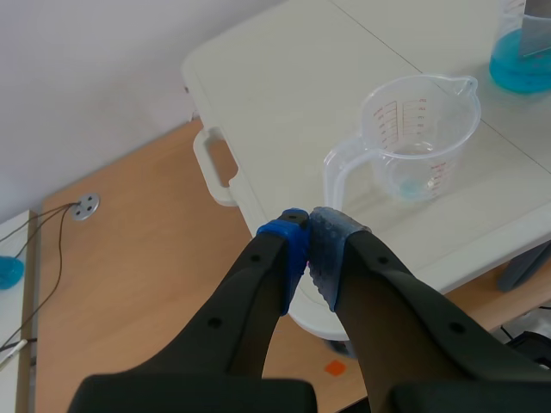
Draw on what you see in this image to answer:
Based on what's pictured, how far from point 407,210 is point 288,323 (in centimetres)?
27.0

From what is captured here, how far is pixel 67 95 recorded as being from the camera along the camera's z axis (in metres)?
0.686

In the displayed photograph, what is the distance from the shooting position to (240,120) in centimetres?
45.4

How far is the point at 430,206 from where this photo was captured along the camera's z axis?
323 mm

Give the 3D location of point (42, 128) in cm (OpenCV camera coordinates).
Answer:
(-50.1, -18.0, 71.2)

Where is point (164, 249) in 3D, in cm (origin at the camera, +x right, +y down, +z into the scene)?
(-22.0, 7.1, 64.9)

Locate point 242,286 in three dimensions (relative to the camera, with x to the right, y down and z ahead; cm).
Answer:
(-0.9, 1.8, 8.0)

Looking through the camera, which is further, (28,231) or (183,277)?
(28,231)

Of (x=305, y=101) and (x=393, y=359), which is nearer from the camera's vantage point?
(x=393, y=359)

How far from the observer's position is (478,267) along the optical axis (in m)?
0.283

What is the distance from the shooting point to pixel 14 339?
0.622 meters

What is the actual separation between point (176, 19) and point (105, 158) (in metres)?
0.372

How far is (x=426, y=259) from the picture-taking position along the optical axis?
11.73 inches

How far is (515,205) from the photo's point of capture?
0.300 m

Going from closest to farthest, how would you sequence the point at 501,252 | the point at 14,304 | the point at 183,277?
the point at 501,252 < the point at 183,277 < the point at 14,304

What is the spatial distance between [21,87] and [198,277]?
19.75 inches

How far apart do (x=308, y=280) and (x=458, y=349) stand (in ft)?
0.843

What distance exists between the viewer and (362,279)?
88mm

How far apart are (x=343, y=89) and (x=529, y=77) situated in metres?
0.196

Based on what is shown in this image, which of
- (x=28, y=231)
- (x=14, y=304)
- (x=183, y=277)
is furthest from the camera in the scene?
(x=28, y=231)

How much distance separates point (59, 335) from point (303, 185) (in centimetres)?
55.1

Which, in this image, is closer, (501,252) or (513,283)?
(501,252)

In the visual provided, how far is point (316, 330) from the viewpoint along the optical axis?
0.961ft
